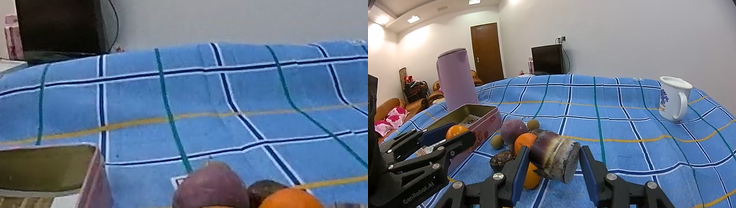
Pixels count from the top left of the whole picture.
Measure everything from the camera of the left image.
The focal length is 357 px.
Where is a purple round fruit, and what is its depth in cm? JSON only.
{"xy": [210, 189], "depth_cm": 21.1}
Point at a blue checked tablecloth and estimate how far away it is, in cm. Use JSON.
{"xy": [276, 105], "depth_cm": 44.5}
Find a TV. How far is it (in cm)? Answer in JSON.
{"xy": [58, 19], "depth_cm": 187.6}
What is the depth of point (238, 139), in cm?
36.2
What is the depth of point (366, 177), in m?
0.29
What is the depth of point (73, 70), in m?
0.45
